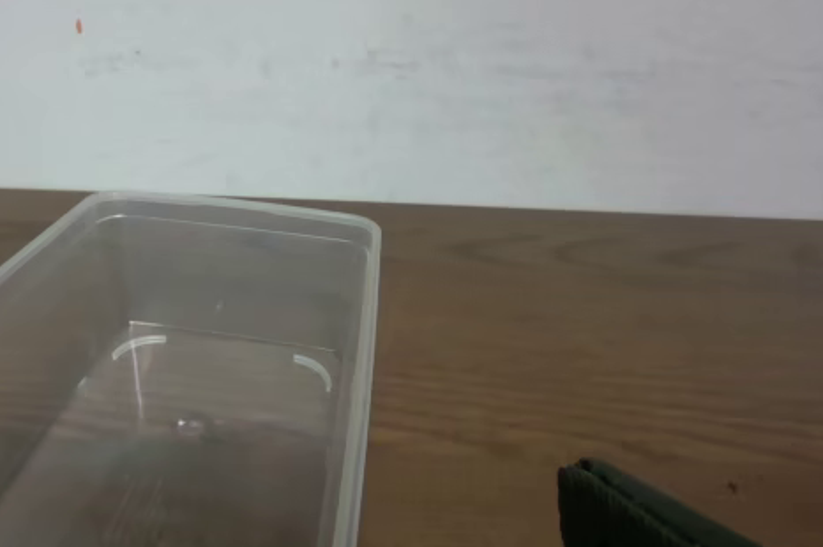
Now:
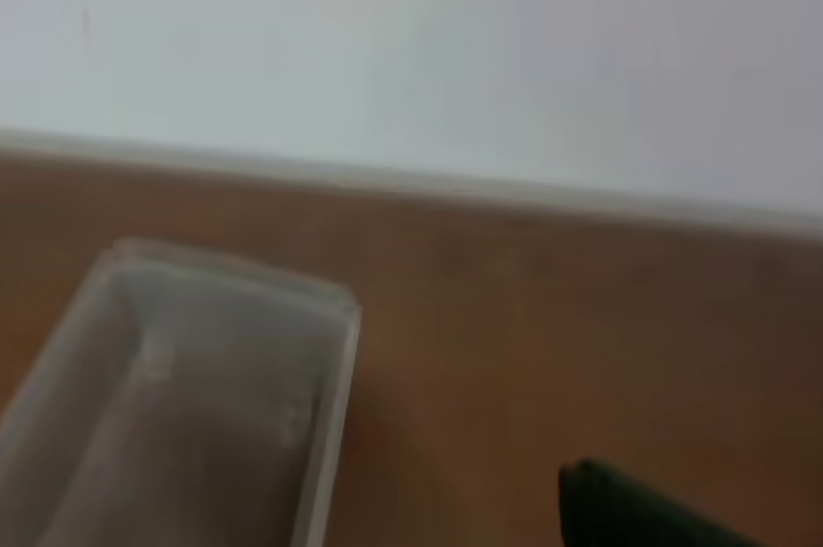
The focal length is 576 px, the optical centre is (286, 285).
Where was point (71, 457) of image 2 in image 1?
[37, 428]
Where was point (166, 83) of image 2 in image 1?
[162, 105]
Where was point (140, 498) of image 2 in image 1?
[122, 466]
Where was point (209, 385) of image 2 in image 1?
[209, 358]
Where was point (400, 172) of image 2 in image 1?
[400, 188]
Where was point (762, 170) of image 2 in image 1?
[764, 157]
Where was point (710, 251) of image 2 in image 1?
[736, 243]
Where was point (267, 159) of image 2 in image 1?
[264, 184]
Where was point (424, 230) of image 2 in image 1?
[433, 234]
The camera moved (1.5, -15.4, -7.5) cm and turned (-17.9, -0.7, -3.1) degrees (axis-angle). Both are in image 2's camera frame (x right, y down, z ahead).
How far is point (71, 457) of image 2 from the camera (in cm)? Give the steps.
Match in image 1: (37, 428)
Lens distortion: small
Corrected for the turn = (37, 428) rotated by (17.9, 0.7, 3.1) degrees = (49, 232)
Parallax in y = 232 - 457 = -225 px
Pixels from centre = 232 - 285 = -53 px
Depth = (focal length * move down - pixels from centre * move ahead) / parallax = (576 * (-15.4) - (-53) * (-7.5)) / (-225) = (-8870.4 - 397.5) / (-225) = -9267.9 / (-225) = 41.2 cm
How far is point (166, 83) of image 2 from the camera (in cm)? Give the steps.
Match in image 1: (162, 105)
Lens distortion: small
Corrected for the turn = (162, 105) rotated by (17.9, 0.7, 3.1) degrees = (166, -129)
Parallax in y = -129 - 83 = -212 px
Pixels from centre = -129 - 285 = -414 px
Depth = (focal length * move down - pixels from centre * move ahead) / parallax = (576 * (-15.4) - (-414) * (-7.5)) / (-212) = (-8870.4 - 3105) / (-212) = -11975.4 / (-212) = 56.5 cm
